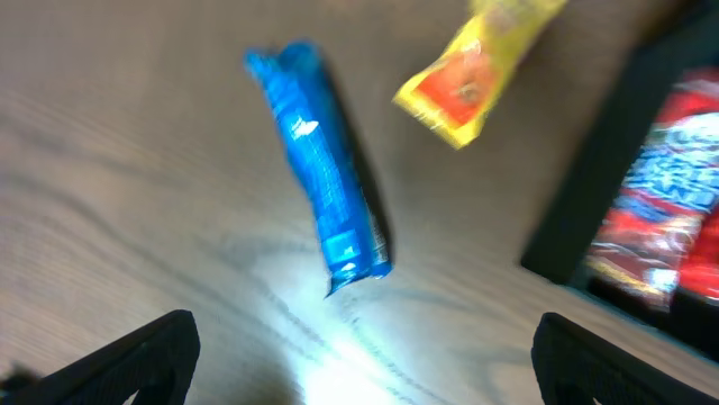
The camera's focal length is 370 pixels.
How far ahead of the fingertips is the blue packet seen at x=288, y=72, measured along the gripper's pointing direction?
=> 7.6 inches.
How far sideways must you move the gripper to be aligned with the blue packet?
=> 2.0 inches left.
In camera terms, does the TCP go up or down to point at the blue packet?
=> Up.
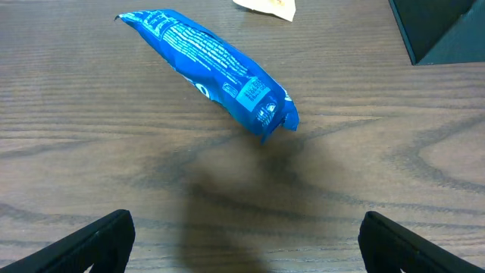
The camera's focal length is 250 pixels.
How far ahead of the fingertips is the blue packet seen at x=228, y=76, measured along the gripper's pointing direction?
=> 4.7 inches.
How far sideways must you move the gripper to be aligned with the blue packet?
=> 0.5 inches left.
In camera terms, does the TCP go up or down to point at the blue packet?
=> Up.
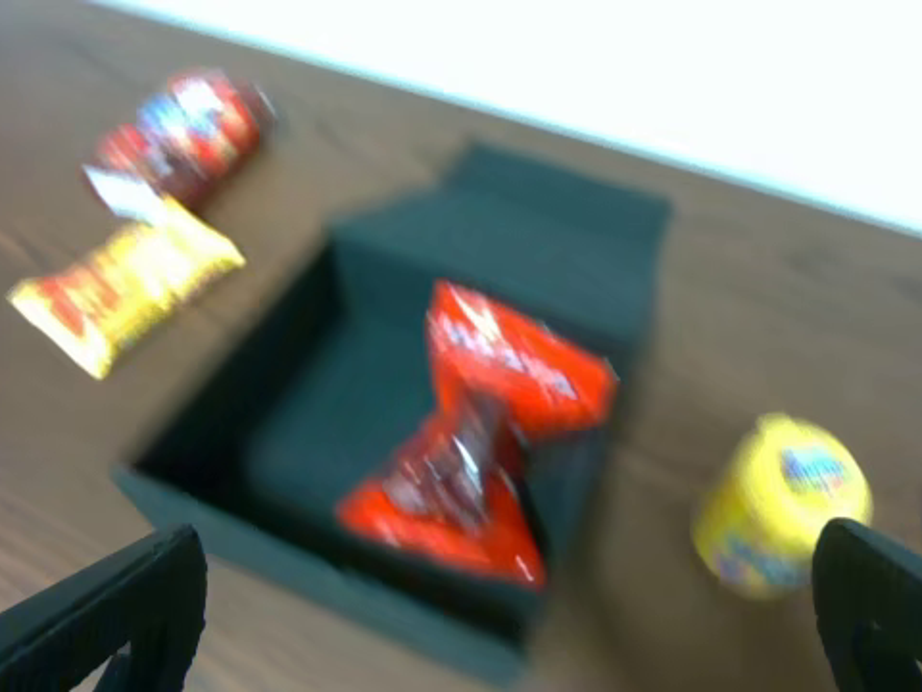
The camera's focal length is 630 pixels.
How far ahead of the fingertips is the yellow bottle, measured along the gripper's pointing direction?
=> 6.2 inches.
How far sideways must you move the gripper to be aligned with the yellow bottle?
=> 5.2 inches right.
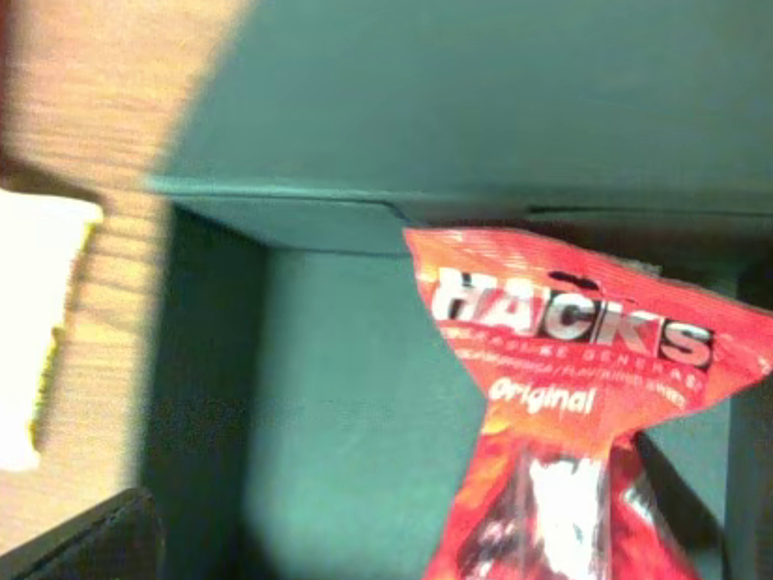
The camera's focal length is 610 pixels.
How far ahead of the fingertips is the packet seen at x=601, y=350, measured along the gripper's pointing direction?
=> 3.5 inches.
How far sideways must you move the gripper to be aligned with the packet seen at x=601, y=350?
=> 1.8 inches right.
